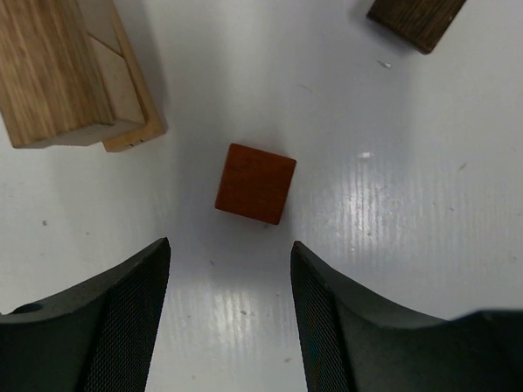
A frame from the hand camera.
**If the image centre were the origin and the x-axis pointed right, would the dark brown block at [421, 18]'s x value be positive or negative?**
Positive.

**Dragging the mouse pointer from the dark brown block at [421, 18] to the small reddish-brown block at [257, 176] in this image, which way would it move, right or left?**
Left.

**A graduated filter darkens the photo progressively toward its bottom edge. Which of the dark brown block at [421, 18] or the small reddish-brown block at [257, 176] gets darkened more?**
The small reddish-brown block.

